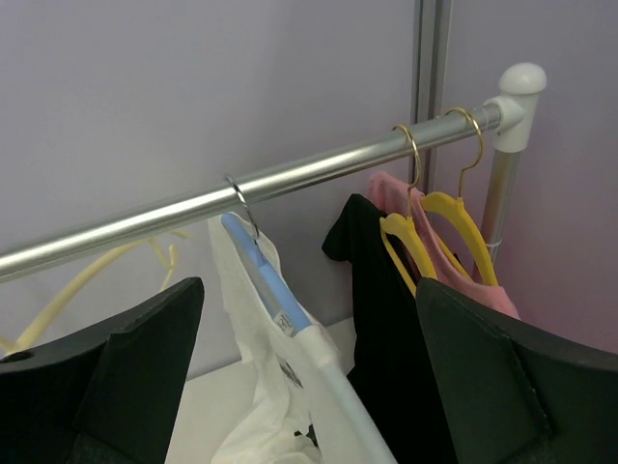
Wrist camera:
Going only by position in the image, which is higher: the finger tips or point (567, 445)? the finger tips
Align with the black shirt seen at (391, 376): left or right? right
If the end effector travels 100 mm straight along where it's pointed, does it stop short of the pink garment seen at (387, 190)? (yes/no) yes
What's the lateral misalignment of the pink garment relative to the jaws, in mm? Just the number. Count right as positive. +97
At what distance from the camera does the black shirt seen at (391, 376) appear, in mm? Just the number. 512
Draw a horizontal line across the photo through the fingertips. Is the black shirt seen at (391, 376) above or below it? below
